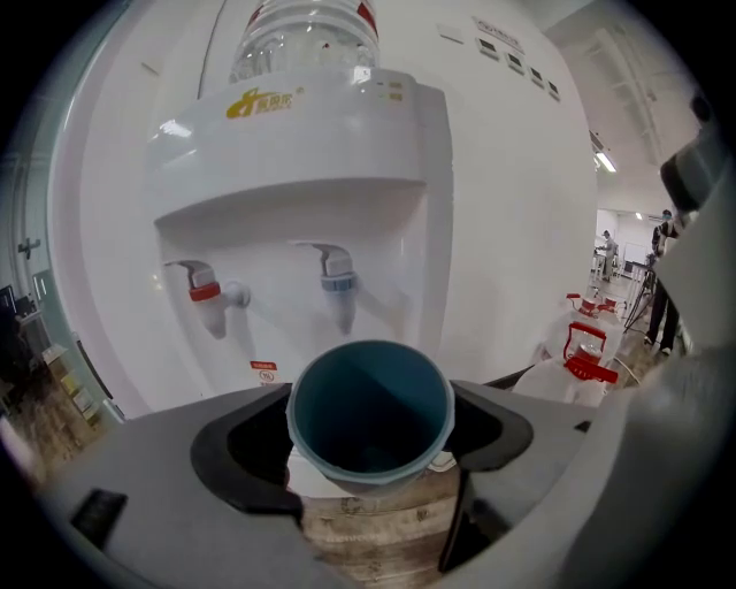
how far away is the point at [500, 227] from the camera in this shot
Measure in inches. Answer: The depth is 16.7 inches.
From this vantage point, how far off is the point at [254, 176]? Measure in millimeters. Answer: 97 millimeters, roughly.
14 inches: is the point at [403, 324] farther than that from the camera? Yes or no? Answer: no
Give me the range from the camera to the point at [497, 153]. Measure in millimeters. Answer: Depth: 354 millimeters.
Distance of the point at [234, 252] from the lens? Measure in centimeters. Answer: Around 13.9 centimeters.
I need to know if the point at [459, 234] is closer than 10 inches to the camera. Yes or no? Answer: no
